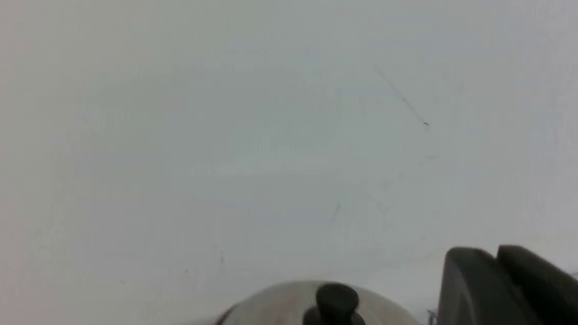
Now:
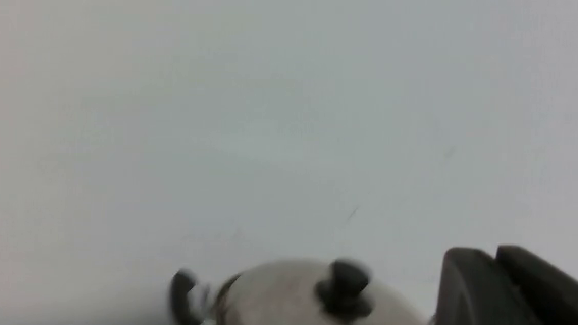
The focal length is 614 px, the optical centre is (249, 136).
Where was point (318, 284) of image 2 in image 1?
[306, 317]
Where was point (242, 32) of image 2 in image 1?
[176, 62]
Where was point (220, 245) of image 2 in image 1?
[202, 278]
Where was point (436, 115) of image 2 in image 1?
[397, 102]
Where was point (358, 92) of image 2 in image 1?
[311, 96]
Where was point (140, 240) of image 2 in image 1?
[117, 294]
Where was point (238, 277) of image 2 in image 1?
[223, 319]
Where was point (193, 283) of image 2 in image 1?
out of view
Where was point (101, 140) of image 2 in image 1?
[52, 204]
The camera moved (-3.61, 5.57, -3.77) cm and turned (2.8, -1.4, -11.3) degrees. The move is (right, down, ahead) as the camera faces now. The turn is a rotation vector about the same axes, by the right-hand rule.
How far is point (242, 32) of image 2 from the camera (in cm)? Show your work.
In image 1: (176, 62)
Lens distortion: small
Corrected for the turn = (176, 62) rotated by (-2.8, 1.4, 11.3) degrees = (204, 81)
Shift in y = 81 - 32 = 49 px
Pixels from centre = 81 - 136 = -55 px
Depth = (focal length * move down - pixels from centre * move ahead) / shift = (614 * 5.57 - (-55) * (-3.77)) / 49 = (3419.98 - 207.35) / 49 = 3212.63 / 49 = 65.6 cm
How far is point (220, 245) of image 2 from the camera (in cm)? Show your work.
In image 1: (202, 278)
Lens distortion: small
Corrected for the turn = (202, 278) rotated by (-2.8, 1.4, 11.3) degrees = (186, 299)
Shift in y = 299 - 245 = 54 px
Pixels from centre = 299 - 136 = 163 px
Depth = (focal length * move down - pixels from centre * move ahead) / shift = (614 * 5.57 - 163 * (-3.77)) / 54 = (3419.98 - (-614.51)) / 54 = 4034.49 / 54 = 74.7 cm
